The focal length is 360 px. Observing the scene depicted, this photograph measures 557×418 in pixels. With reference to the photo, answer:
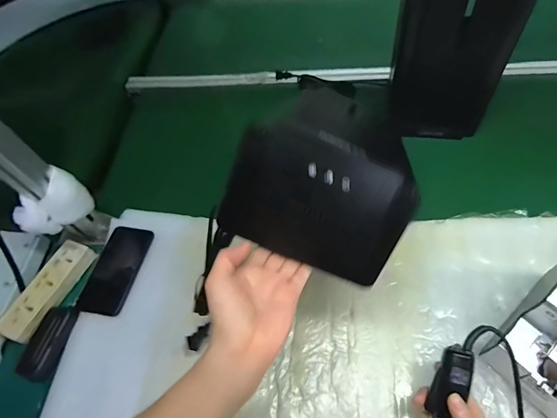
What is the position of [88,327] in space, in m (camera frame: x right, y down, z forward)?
(-0.303, 0.193, 0.612)

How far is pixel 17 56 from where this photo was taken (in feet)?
3.81

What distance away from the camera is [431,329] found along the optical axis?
52.6 cm

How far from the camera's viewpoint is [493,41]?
1.843 feet

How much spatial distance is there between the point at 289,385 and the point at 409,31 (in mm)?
590

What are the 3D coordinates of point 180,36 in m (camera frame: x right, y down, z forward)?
(-0.287, -0.513, 1.103)

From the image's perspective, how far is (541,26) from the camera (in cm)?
109.0

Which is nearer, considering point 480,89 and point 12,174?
point 12,174

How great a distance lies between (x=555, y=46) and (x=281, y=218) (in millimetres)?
1226

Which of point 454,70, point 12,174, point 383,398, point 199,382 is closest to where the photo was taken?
point 199,382

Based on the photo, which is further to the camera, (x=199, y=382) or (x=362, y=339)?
(x=362, y=339)

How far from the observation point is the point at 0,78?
1.09 metres

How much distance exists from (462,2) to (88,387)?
0.82m

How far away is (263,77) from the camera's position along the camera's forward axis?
3.019ft

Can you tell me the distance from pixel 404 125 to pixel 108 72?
2.660 ft

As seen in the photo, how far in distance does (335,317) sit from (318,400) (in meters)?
0.12

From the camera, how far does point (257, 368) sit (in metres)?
0.33

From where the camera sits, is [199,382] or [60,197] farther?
[60,197]

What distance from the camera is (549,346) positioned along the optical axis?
1.366ft

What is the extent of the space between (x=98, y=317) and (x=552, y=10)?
1.48 metres

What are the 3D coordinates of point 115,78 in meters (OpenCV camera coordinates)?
(-0.425, -0.343, 0.994)

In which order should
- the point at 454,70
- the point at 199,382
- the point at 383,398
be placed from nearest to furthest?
the point at 199,382 → the point at 383,398 → the point at 454,70

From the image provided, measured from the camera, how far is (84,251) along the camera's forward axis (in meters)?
0.67
